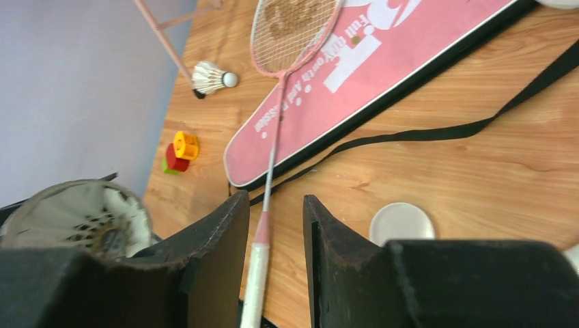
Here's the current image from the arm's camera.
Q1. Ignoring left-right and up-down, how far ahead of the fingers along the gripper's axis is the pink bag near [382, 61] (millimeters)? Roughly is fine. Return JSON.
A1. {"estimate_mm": 228}

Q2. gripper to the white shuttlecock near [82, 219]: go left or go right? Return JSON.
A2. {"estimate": "left"}

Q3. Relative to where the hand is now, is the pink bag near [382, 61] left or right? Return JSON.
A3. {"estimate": "right"}

